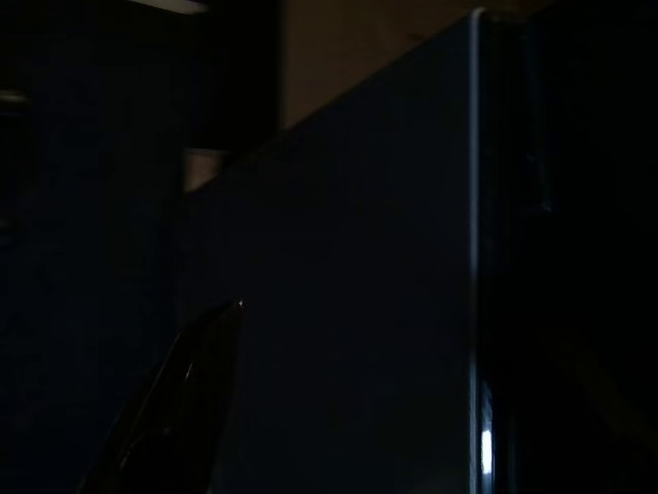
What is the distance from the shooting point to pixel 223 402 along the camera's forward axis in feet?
0.284

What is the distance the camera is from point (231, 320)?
0.093 m

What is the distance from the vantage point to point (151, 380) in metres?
0.075
